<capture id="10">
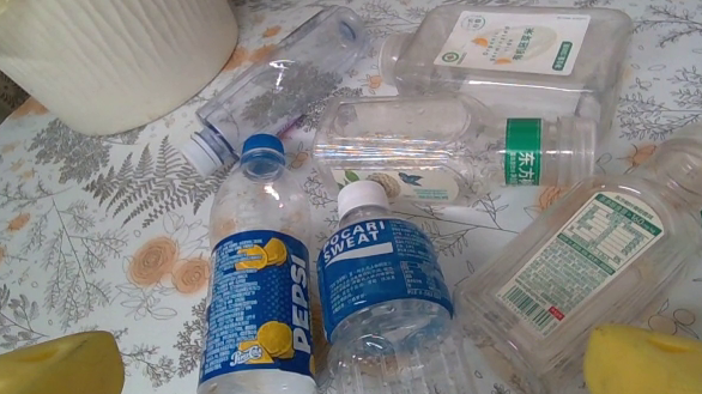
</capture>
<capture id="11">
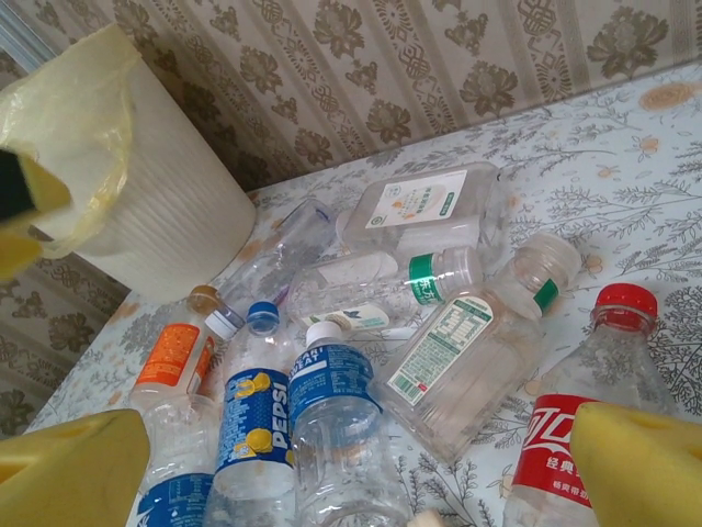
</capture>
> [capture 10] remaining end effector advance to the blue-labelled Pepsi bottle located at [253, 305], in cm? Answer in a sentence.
The blue-labelled Pepsi bottle located at [253, 305] is 10.9 cm ahead.
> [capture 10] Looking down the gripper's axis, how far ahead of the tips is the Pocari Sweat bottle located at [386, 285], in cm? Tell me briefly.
About 9.8 cm, forward only.
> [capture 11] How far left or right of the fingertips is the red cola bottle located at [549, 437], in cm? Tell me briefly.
8.8 cm to the right, more or less.
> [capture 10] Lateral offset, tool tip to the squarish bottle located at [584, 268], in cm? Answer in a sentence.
It's 9.8 cm to the right.
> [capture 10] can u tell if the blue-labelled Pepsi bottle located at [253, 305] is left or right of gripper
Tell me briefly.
Looks like left.
